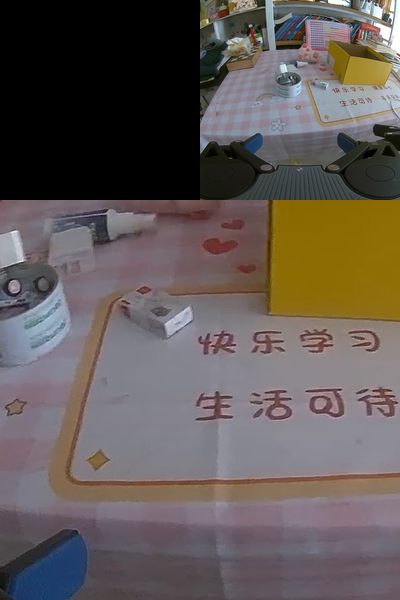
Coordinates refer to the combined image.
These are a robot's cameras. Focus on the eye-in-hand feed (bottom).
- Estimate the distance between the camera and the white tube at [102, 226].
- 476 millimeters
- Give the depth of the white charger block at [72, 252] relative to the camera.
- 440 millimeters
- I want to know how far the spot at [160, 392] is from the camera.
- 339 millimeters
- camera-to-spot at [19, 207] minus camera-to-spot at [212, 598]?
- 292 millimeters
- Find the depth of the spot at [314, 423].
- 310 millimeters
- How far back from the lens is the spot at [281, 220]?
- 326 millimeters
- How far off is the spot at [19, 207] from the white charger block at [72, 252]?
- 229 millimeters
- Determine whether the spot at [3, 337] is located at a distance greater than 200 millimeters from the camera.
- yes
